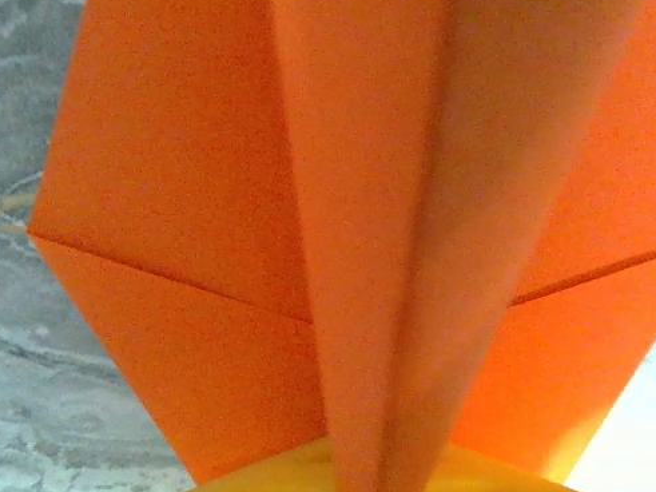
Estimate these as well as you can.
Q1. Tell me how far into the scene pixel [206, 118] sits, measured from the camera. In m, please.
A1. about 0.071 metres

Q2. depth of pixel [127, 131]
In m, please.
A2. about 0.071 metres

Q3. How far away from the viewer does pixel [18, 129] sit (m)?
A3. about 0.073 metres

